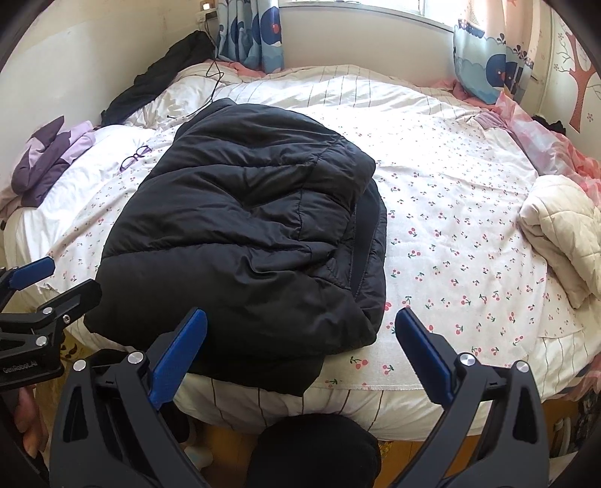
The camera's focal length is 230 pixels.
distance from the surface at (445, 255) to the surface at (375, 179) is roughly 207 mm
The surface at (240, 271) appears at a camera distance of 157 mm.
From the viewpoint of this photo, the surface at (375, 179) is 433 mm away.
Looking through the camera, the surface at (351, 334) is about 170 mm away.
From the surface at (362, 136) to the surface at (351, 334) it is 531 mm.
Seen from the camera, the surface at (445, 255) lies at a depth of 310 mm.
